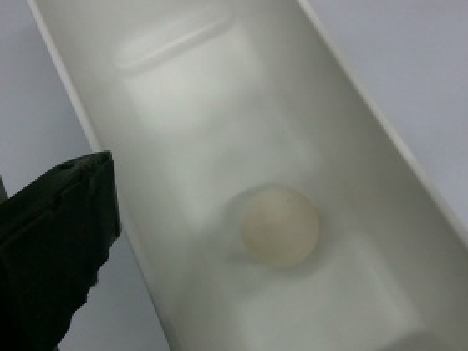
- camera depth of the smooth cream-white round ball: 0.21 m
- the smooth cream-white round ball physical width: 0.04 m
